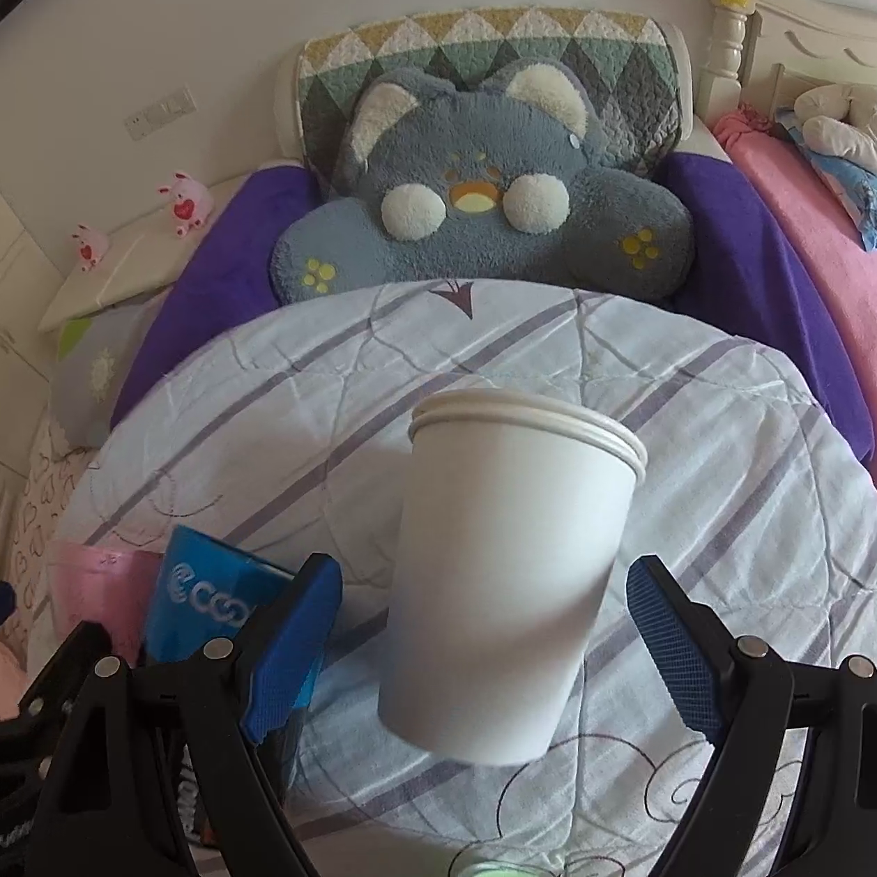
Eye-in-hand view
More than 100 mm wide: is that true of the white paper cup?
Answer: no
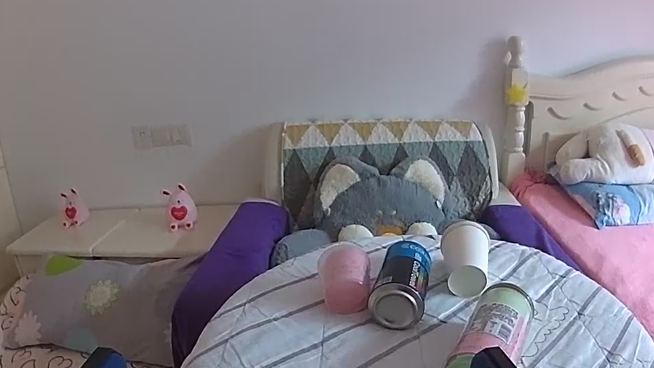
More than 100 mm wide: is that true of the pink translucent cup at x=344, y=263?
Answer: no
